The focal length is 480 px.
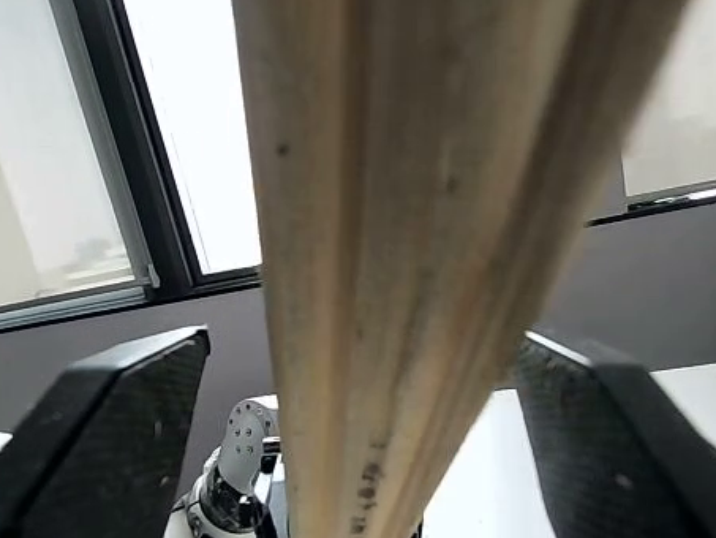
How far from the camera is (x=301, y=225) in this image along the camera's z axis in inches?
2.45

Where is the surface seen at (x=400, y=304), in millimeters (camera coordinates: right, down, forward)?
(6, 5, 69)

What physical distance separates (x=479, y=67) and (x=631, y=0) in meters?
0.018

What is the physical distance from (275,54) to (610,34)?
1.45 inches

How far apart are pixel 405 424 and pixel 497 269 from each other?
3.6 cm

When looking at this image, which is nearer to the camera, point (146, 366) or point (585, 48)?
point (585, 48)

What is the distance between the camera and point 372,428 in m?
0.086

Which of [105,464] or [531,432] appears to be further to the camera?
[531,432]

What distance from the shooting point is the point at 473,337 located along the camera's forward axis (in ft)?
0.243

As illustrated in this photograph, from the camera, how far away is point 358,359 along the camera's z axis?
7.6cm

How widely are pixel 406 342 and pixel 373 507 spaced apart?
51mm

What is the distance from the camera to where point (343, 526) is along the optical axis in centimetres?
11.0

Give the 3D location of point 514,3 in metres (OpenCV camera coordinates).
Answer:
(0.016, -0.026, 0.050)

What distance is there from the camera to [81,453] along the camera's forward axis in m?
0.061

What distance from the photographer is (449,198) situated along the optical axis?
59mm

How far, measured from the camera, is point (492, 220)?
2.44 inches

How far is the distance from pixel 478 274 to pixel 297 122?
0.031 meters

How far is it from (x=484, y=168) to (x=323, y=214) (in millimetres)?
20

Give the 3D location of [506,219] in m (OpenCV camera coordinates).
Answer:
(0.019, -0.006, 0.063)

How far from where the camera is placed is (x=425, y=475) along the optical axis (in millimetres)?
97
